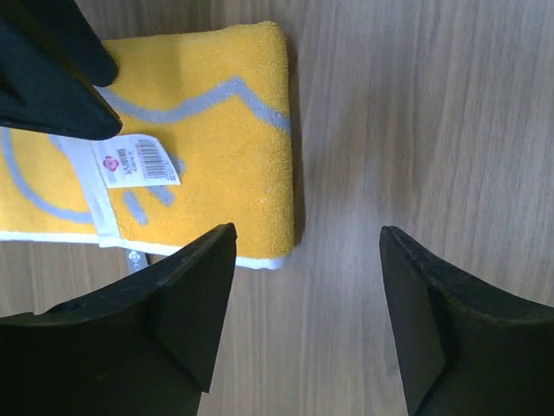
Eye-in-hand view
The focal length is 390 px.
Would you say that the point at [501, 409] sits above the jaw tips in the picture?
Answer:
No
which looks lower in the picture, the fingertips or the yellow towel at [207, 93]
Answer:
The fingertips
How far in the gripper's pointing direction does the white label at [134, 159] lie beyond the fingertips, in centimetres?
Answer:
6.9cm
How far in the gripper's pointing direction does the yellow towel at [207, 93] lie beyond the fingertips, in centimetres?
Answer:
8.2cm
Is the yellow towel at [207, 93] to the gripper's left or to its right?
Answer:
Left
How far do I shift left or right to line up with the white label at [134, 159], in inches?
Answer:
Left: 3.9in
